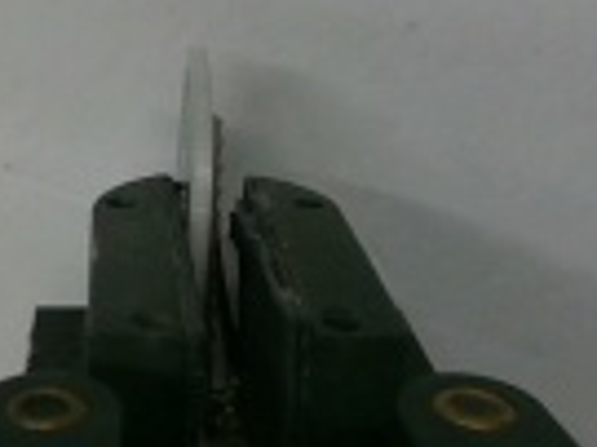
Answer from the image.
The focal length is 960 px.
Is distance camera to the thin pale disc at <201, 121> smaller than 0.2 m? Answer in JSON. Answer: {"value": true}
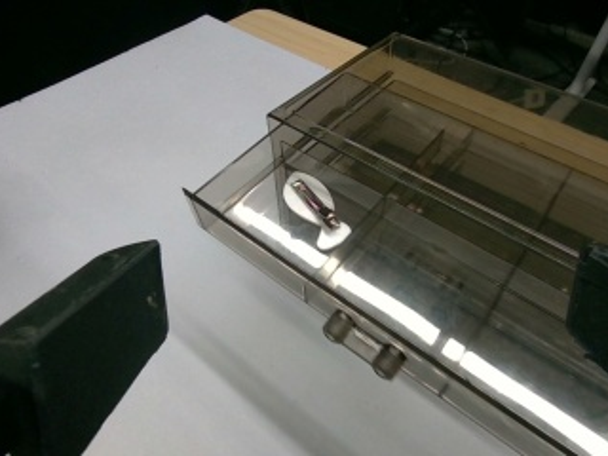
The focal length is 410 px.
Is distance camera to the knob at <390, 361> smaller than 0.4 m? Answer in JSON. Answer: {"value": true}
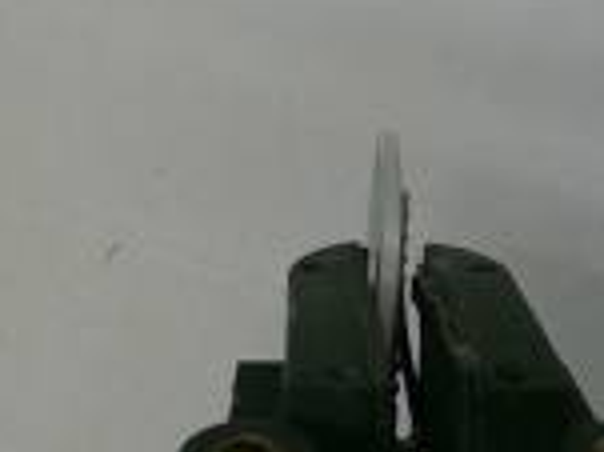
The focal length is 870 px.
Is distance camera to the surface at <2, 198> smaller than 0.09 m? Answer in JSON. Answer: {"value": false}
